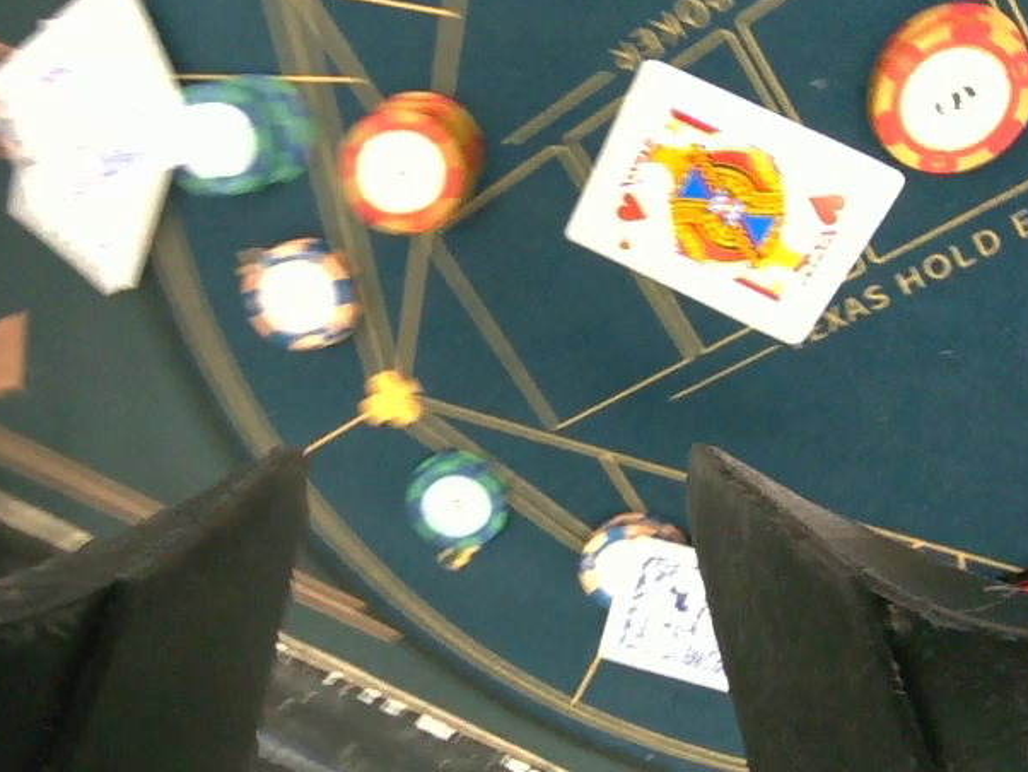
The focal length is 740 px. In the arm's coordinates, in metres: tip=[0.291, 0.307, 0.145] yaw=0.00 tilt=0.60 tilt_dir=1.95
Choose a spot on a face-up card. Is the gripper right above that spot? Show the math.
Face-up card: pixel (735, 204)
Going straight down, the gripper lands at: (583, 350)
Gap right in the picture ≈ 0.049 m
Gap up in the picture ≈ 0.054 m
Picture right, in the arm's axes = (cos(yaw), sin(yaw)) = (cos(0.00), sin(0.00)) = (1.000, 0.000)
Picture up, in the arm's axes = (-sin(yaw), cos(yaw)) = (0.000, 1.000)
Move = gap right × picture right + gap up × picture up = 0.049 × (1.000, 0.000) + 0.054 × (0.000, 1.000) = (0.049, 0.054) m
Goal = tip + move = (0.291, 0.307) + (0.049, 0.054) = (0.340, 0.361) m
Length of the move = √(0.049² + 0.054²) = 0.073 m
Lined up (within 0.02 m)? 0.073 ≥ 0.02, so no
